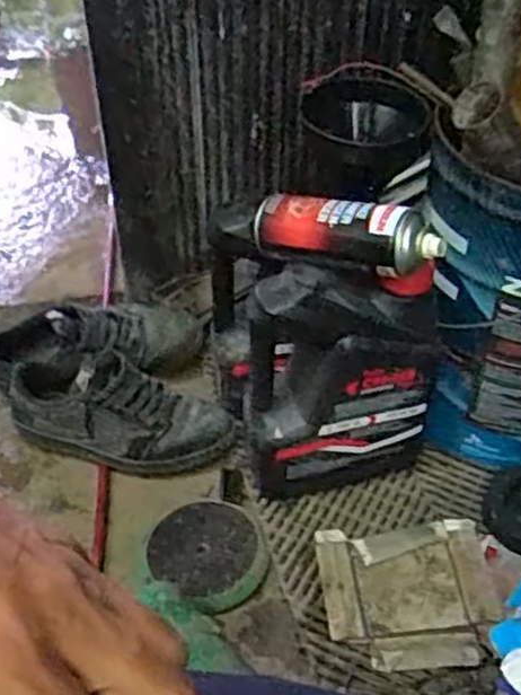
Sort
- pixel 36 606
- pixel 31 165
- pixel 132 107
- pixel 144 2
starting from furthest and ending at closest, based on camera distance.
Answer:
pixel 31 165 > pixel 132 107 > pixel 144 2 > pixel 36 606

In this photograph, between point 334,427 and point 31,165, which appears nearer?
point 334,427

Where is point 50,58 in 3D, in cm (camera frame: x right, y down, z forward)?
(-47.2, -64.8, 191.0)

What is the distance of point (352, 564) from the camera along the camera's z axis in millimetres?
853

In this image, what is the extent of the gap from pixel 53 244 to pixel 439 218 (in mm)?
751

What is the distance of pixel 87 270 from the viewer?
1291mm

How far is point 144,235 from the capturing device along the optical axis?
45.65 inches

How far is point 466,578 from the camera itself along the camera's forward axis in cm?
84.1

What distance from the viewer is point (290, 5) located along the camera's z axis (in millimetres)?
967

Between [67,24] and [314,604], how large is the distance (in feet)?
5.943

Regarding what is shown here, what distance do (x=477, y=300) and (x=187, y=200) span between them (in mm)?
457

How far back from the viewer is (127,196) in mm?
1122

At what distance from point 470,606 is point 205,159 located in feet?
2.093

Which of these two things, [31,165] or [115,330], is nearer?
[115,330]

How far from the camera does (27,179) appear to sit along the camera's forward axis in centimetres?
148.7

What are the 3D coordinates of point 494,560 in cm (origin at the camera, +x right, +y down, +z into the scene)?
(25.9, 23.5, 85.3)

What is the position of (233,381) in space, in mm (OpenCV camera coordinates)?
(-32, 43, 973)

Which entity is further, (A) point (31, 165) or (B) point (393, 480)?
(A) point (31, 165)

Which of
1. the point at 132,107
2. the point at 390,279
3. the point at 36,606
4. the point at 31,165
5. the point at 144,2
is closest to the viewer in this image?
the point at 36,606

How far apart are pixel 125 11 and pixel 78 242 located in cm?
47.8

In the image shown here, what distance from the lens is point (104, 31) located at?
961 millimetres

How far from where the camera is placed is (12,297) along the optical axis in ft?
4.114

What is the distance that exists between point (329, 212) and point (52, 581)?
1.888ft
